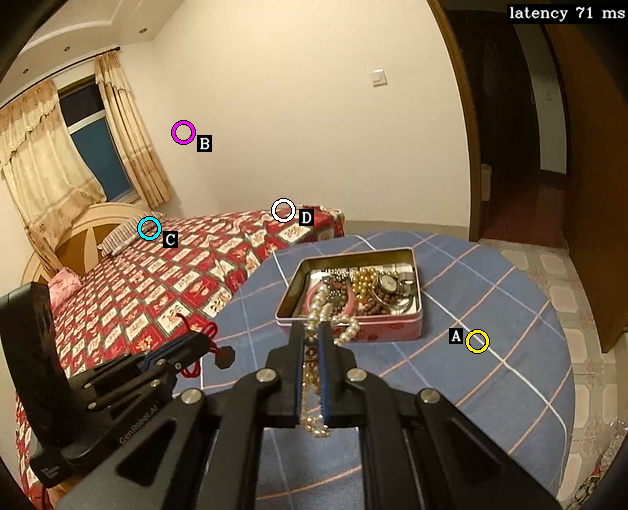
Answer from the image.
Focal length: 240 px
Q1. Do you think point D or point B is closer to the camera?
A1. point D

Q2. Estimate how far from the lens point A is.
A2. ~23.5 centimeters

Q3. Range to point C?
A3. ~158.1 centimeters

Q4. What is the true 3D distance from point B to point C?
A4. ~115.0 centimeters

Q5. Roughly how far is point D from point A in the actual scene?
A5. ~77.8 centimeters

